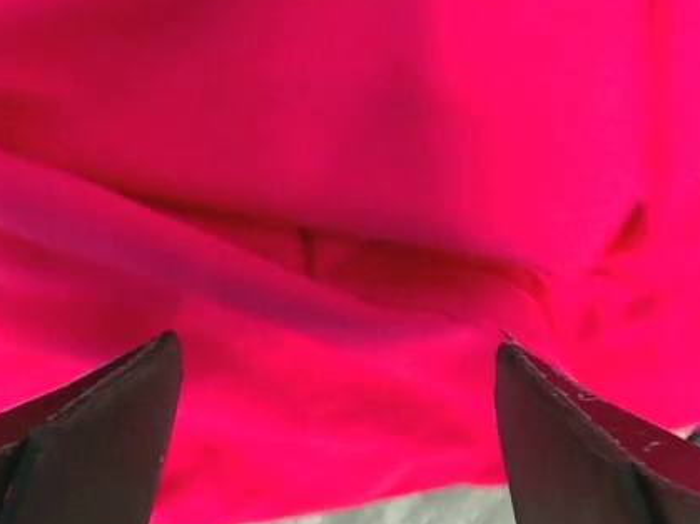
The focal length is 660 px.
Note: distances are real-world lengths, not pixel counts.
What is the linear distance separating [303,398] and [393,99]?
0.086 m

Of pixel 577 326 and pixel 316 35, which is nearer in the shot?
pixel 316 35

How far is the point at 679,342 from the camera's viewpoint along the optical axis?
0.699 ft

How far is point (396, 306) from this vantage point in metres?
0.172

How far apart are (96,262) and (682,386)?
187mm

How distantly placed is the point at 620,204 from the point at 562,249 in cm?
2.0

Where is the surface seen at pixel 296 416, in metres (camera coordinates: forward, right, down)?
(0.185, -0.015, 0.044)

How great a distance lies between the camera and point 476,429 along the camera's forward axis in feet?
0.666

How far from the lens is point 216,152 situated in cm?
15.1

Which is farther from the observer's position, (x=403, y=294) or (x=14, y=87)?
(x=403, y=294)

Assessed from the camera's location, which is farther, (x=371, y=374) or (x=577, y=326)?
(x=577, y=326)

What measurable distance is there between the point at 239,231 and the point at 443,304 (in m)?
0.057

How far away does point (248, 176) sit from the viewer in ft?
0.506

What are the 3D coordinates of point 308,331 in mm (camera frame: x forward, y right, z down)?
(170, -11, 18)

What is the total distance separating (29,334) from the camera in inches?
6.10

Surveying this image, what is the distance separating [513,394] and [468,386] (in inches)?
2.43

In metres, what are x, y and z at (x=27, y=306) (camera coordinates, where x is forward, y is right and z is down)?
(0.153, -0.075, 0.010)

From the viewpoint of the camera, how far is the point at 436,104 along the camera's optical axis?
0.509ft

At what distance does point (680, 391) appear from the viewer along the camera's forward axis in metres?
0.216

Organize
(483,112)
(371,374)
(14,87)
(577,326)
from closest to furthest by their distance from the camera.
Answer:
1. (14,87)
2. (483,112)
3. (371,374)
4. (577,326)

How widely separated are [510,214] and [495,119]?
26 millimetres

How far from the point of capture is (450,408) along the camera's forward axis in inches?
7.74

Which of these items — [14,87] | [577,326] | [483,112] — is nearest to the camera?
[14,87]
